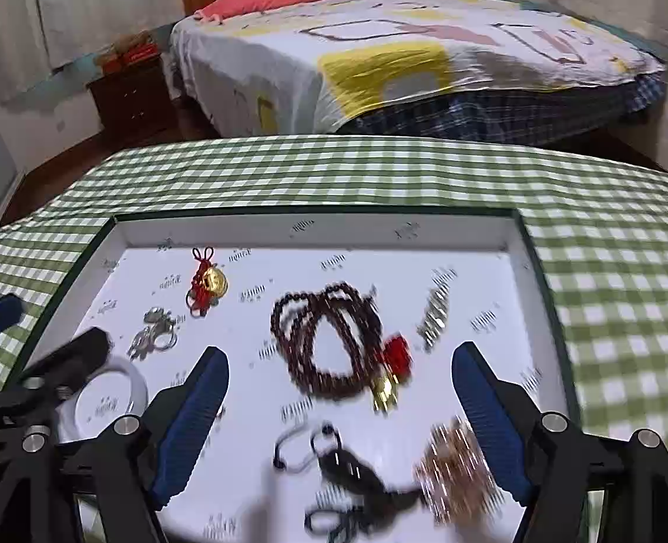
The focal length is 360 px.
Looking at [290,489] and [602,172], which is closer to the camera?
[290,489]

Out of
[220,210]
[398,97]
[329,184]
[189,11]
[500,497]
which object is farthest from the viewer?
[189,11]

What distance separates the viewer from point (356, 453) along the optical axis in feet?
0.524

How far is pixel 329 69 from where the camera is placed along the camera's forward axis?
16.47 inches

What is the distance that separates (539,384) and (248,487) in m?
0.159

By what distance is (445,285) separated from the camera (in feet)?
0.741

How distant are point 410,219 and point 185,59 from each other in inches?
67.53

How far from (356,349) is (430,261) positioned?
8.5 centimetres

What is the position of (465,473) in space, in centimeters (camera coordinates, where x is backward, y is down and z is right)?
(-13.4, 9.0, 5.7)

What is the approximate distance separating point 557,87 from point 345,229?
70.3 centimetres

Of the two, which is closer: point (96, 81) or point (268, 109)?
point (268, 109)

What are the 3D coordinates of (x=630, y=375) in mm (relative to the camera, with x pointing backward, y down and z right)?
(-157, 65, 179)

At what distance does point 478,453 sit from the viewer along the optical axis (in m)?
0.138

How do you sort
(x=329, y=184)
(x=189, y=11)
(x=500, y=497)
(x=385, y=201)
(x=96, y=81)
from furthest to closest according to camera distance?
(x=189, y=11) → (x=96, y=81) → (x=329, y=184) → (x=385, y=201) → (x=500, y=497)

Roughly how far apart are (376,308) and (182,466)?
0.160 meters

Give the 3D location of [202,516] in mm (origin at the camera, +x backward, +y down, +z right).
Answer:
(-140, 122, -65)

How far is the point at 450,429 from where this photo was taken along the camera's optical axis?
15.3cm

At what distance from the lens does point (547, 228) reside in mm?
259

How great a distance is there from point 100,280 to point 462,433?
290mm

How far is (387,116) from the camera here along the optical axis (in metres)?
0.477

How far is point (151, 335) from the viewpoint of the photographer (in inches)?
8.78

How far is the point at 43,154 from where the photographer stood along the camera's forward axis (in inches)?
70.33

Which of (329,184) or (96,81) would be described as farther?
(96,81)
